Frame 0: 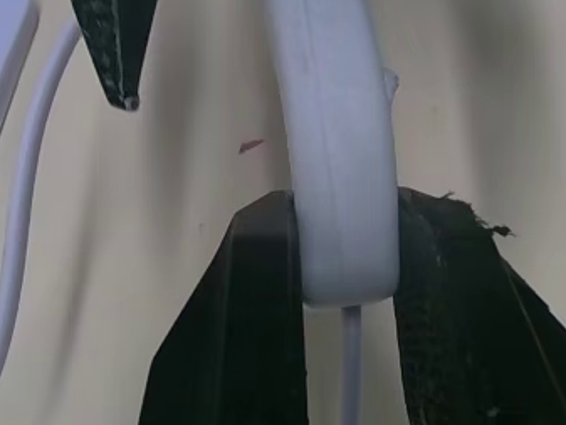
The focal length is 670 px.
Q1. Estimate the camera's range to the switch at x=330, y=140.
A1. Approximately 8.3 cm.

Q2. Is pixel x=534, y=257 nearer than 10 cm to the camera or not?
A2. No.

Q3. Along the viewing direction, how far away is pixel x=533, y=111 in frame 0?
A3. Approximately 16.3 cm.

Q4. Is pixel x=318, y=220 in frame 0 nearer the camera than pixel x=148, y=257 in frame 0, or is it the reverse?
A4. Pixel x=318, y=220 in frame 0.

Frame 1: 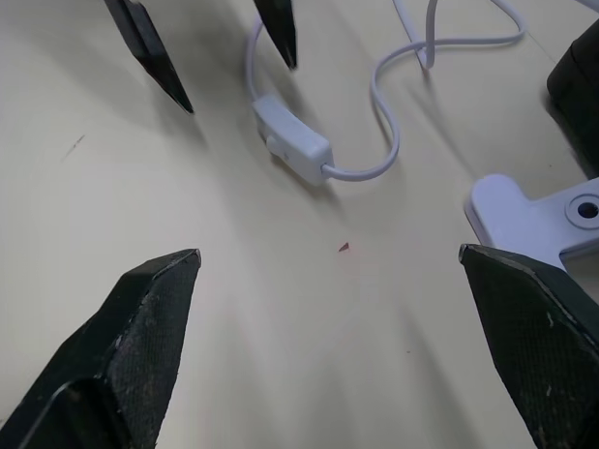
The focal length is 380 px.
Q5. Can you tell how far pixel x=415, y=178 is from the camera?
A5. Approximately 22.3 cm.

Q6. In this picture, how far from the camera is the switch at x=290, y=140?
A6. Approximately 19.3 cm.

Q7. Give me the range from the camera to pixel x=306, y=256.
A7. Approximately 19.1 cm.

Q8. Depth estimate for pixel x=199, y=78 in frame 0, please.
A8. Approximately 18.4 cm.

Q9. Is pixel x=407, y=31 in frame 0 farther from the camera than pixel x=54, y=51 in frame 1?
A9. No.

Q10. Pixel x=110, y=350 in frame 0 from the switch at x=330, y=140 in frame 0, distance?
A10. Approximately 9.9 cm.

